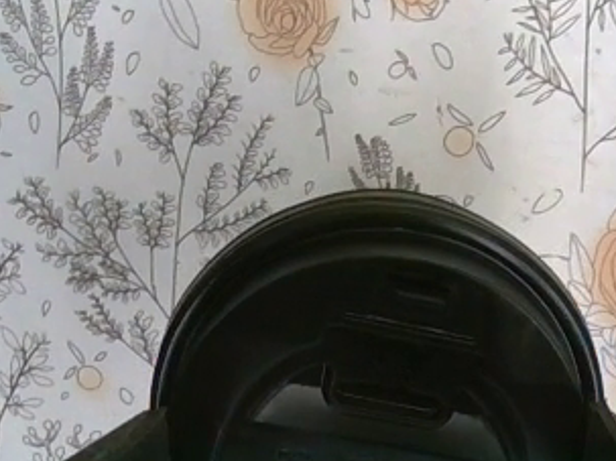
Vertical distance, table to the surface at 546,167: 0.0 in.
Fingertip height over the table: 4.6 in.
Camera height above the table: 9.9 in.
